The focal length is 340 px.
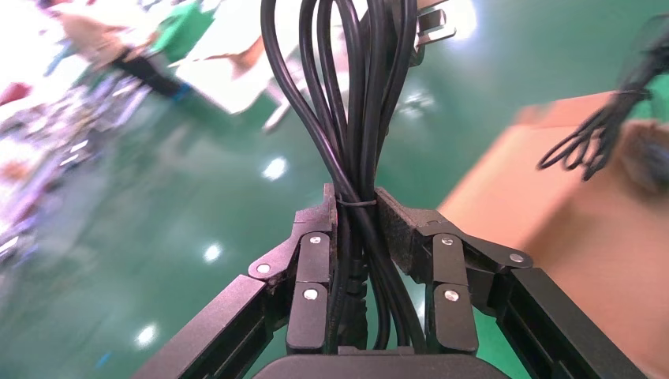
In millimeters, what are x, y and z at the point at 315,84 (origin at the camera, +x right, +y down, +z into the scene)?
(-9, -49, 152)

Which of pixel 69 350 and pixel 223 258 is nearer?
pixel 223 258

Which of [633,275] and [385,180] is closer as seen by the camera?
[633,275]

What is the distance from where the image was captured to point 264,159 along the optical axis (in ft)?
2.84

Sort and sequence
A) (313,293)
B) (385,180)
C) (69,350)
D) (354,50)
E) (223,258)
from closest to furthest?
(313,293)
(354,50)
(385,180)
(223,258)
(69,350)

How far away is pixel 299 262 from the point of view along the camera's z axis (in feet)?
0.34

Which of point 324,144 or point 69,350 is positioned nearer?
point 324,144

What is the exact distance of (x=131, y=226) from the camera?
1.18 metres

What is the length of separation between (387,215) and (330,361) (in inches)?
3.18

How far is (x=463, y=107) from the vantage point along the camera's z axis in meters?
0.59

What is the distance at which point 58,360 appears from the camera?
1.05m

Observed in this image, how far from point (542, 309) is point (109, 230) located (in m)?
1.51

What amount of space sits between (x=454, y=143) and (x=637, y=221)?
263mm

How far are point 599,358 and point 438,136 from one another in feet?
1.82

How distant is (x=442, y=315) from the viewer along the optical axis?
0.276 feet

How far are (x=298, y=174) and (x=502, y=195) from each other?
0.43 meters

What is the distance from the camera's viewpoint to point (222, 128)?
1079 millimetres

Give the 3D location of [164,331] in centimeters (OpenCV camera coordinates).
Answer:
(-41.0, 33.0, 81.8)

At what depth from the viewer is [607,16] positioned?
516 mm

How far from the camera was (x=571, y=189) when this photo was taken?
0.43 meters

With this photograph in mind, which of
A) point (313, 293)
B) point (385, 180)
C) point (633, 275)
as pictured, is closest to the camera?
point (313, 293)

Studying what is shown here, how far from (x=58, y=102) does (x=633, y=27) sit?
2.84 m

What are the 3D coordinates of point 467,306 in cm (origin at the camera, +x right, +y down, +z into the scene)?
(3.3, 2.9, 8.6)
